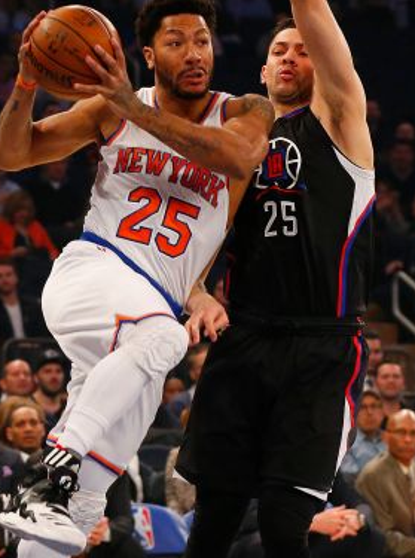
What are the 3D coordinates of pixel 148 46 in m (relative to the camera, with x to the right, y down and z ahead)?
(-0.21, -0.81, 6.26)

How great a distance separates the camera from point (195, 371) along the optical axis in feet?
42.3

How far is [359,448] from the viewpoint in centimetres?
1238

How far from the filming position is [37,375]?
40.8 ft

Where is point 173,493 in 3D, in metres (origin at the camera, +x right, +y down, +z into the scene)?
(-0.22, 1.38, 11.56)

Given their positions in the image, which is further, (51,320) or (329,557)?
(329,557)

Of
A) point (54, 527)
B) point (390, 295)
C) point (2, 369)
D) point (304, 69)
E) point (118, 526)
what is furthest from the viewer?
point (390, 295)

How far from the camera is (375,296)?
17.2 metres

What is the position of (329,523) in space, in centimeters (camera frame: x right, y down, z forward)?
(74, 147, 1084)

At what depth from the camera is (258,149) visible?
20.0 ft

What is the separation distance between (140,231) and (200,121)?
0.45 meters

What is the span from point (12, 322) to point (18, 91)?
27.5 feet

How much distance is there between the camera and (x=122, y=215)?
6.13 meters

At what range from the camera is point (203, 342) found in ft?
47.5

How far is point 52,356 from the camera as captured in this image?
1249cm

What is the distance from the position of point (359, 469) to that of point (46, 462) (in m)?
6.75

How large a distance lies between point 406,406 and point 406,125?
15.9 feet

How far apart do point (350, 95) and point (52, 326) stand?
132 centimetres

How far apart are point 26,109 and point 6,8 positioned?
558 inches

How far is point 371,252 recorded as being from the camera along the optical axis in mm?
6488

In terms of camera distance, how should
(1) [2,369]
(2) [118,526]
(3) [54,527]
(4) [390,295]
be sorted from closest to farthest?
(3) [54,527]
(2) [118,526]
(1) [2,369]
(4) [390,295]

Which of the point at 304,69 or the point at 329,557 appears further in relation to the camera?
the point at 329,557

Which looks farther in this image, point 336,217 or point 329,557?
point 329,557
